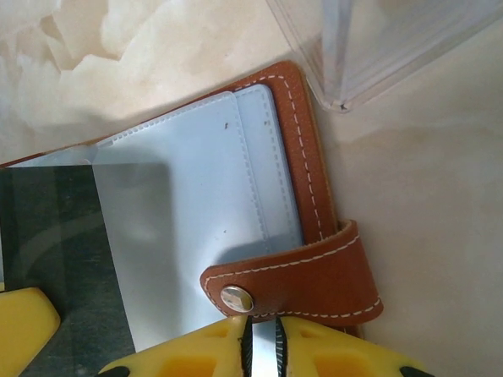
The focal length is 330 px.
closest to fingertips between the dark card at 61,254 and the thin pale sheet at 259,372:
the thin pale sheet
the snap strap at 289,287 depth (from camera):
8.2 cm
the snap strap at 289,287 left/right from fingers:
right: 0.6 cm
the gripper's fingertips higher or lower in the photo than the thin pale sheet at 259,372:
higher
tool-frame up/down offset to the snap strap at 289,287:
up: 1.9 cm
